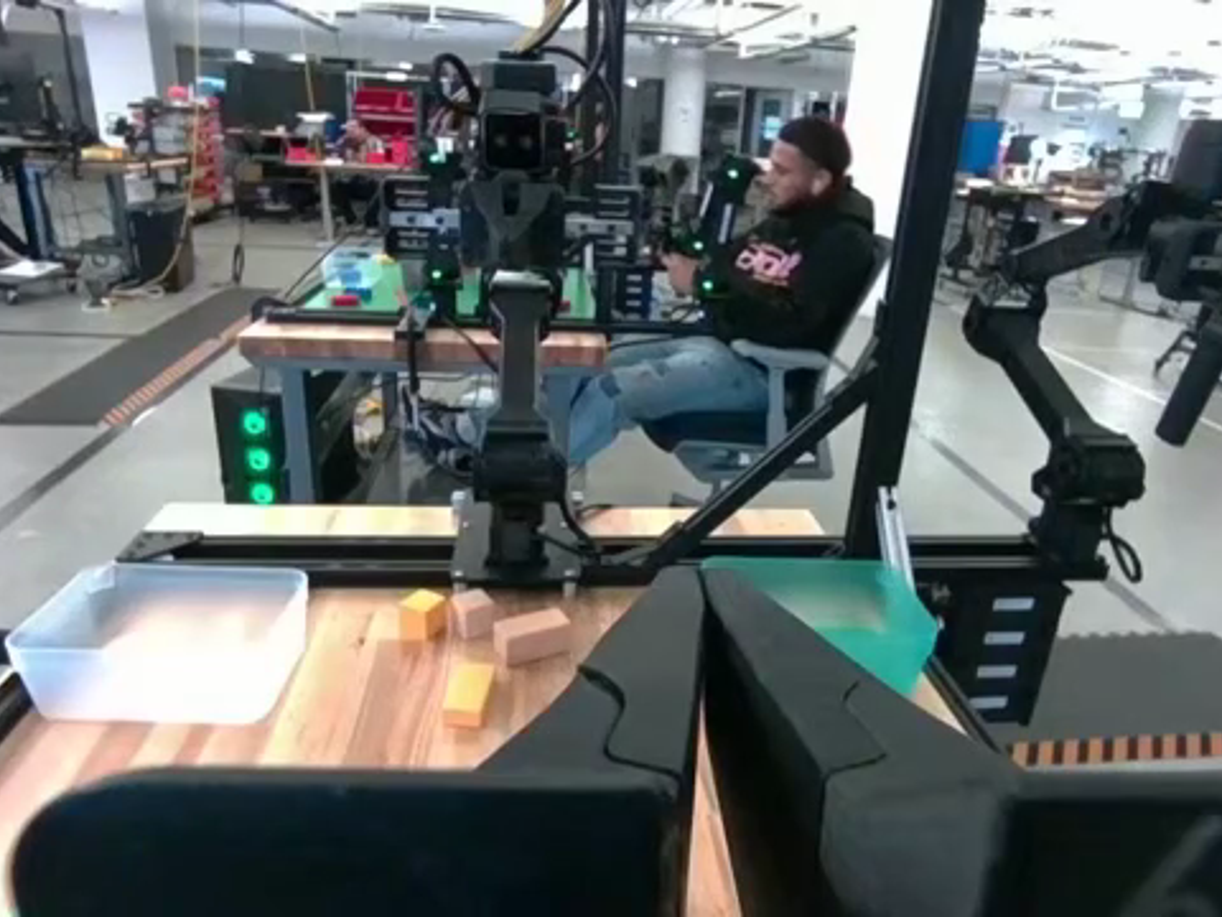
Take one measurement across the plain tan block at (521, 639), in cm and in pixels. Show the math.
Actual size: about 6.6 cm
Endpoints: (494, 645), (569, 629)
Apparent size = sqrt((569 - 494)^2 + (645 - 629)^2) = 77 px
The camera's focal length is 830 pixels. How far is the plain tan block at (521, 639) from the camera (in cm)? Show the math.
Distance = focal length * actual size / apparent size = 830 * 6.6 / 77 = 71.1 cm
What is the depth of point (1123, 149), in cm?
471.9
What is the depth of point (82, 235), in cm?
549.9
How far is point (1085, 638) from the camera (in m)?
2.326
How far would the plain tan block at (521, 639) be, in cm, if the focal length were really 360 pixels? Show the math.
Distance = focal length * actual size / apparent size = 360 * 6.6 / 77 = 30.9 cm
